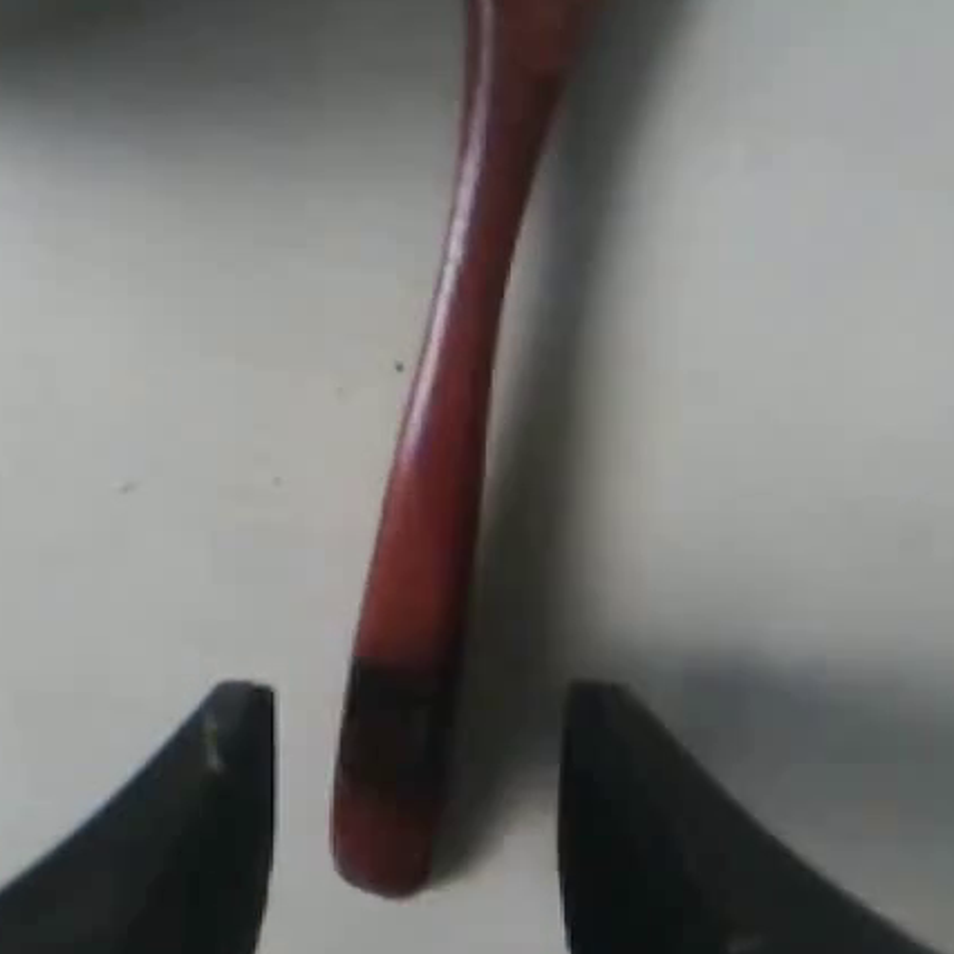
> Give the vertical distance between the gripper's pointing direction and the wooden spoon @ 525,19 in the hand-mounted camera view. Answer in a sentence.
Offset is 7.5cm up.
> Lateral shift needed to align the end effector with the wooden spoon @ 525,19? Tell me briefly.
Just about 1.0cm to the right.
